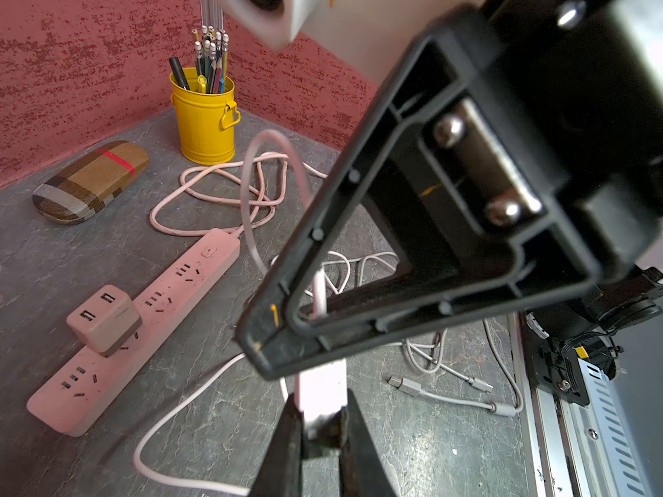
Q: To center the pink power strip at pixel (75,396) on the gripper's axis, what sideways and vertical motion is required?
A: Go 0.198 m left and 0.116 m down.
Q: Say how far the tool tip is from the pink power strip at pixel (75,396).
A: It measures 0.246 m.
